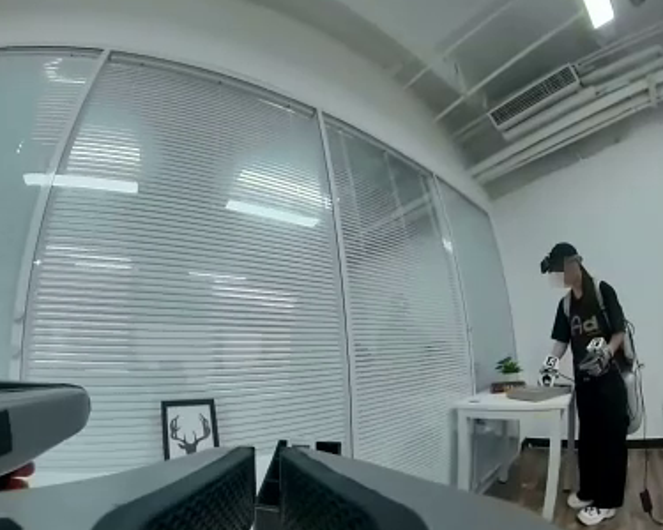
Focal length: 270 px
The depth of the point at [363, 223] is 53.0 in.
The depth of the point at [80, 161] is 25.5 in.
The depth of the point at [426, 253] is 64.3 in.
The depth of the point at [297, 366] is 34.5 in.
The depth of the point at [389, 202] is 61.7 in.
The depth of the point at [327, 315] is 40.6 in.
